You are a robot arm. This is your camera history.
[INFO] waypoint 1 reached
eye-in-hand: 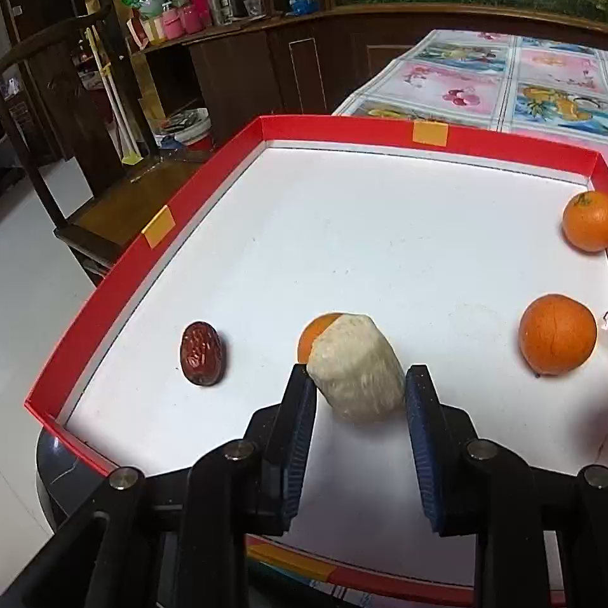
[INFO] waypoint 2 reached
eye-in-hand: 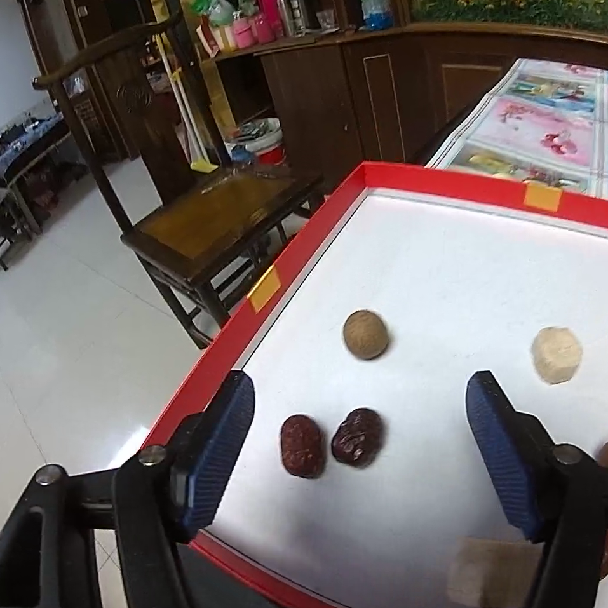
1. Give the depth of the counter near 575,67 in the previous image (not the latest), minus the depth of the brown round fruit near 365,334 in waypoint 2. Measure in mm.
272
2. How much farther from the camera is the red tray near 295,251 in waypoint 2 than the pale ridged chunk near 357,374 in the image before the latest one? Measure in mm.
121
